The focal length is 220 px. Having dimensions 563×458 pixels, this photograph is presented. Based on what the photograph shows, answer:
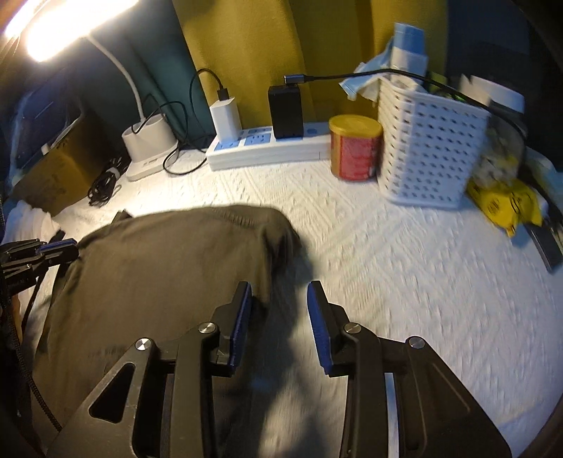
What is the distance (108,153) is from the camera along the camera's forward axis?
1.175ft

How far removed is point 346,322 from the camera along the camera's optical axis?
82 mm

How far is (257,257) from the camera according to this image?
0.474 feet

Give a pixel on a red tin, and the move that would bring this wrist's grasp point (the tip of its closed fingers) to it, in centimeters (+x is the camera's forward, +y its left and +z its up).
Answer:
[355,148], offset (6.7, -7.5, 11.7)

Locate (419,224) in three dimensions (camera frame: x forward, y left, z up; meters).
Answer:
(0.172, -0.131, 0.004)

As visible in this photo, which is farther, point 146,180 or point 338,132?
point 146,180

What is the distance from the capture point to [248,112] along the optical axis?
27.4cm

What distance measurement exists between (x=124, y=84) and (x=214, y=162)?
0.769ft

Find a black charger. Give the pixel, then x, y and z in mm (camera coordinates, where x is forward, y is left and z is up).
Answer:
(285, 111), at (229, -8, 139)

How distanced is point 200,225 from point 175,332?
88 millimetres

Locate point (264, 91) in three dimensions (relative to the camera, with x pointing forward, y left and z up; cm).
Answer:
(24.4, 1.9, 18.2)

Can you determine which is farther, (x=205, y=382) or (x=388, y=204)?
(x=388, y=204)

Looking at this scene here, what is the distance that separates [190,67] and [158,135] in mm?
128

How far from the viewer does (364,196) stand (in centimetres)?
20.8

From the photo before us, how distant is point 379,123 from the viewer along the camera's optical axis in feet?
0.63

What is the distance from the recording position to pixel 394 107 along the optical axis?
0.454 ft

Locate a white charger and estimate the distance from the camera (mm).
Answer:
[225, 120], 246 mm

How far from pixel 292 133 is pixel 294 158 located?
0.03 m

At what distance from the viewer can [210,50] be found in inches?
7.89

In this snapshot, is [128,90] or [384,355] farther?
[128,90]
